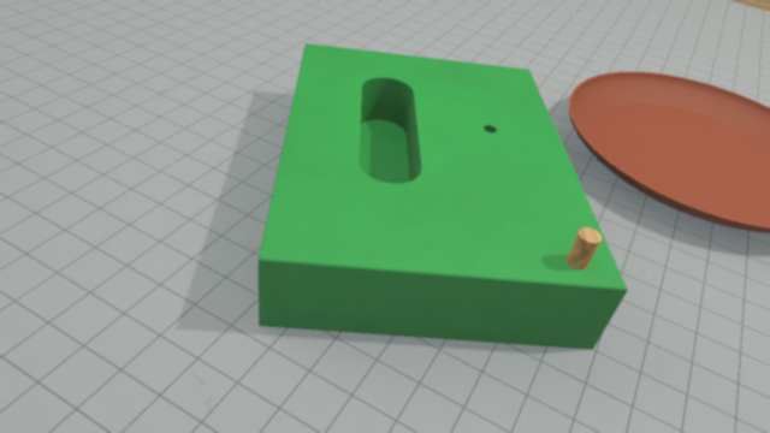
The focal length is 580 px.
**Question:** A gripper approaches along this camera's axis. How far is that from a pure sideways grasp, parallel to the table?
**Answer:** Approximately 40 degrees.

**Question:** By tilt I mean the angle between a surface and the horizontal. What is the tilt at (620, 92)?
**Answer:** Approximately 33 degrees.

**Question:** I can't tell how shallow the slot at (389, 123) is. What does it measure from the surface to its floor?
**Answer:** Approximately 2.4 cm.

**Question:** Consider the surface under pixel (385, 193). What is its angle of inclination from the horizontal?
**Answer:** Approximately 0 degrees.

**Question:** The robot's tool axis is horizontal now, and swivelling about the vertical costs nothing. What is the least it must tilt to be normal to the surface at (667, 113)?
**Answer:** Approximately 90 degrees.

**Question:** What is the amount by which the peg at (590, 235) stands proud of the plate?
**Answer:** Approximately 1.3 cm.

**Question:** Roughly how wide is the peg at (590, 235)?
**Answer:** Approximately 0.8 cm.

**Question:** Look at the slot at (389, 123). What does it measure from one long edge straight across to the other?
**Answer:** Approximately 2.5 cm.

